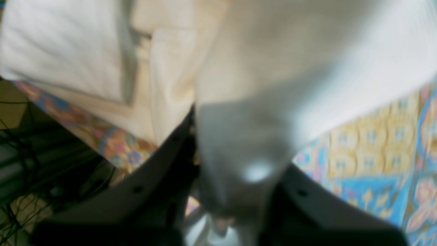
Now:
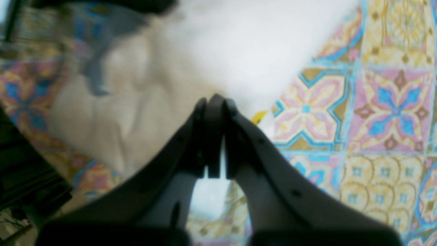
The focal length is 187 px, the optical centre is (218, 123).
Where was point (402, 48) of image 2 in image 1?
out of view
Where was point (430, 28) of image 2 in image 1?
out of view
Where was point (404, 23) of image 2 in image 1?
out of view
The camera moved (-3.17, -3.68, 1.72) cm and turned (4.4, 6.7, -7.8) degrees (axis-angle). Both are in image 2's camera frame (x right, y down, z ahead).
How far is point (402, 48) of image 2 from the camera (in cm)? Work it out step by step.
Same point in image 1: out of view, so can't triangulate
Estimated depth ≈ 16.8 cm
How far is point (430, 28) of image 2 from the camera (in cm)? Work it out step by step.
Same point in image 1: out of view, so can't triangulate
Estimated depth ≈ 16.6 cm
